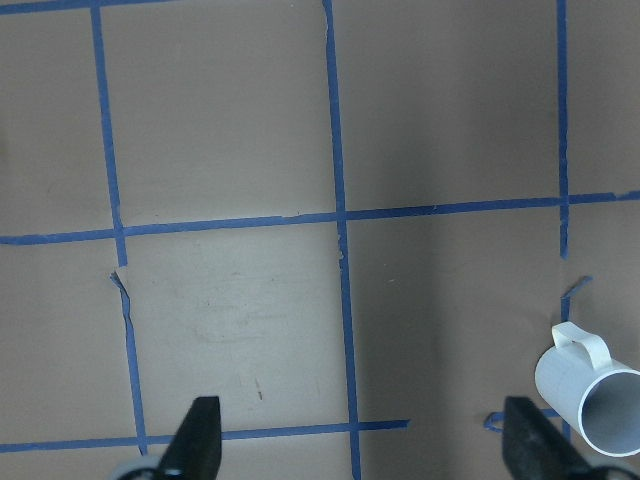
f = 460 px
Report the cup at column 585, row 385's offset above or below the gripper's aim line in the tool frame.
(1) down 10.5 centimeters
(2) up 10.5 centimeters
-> 1
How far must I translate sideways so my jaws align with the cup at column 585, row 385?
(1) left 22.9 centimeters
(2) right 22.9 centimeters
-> 2
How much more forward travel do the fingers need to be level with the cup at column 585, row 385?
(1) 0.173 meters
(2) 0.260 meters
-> 2
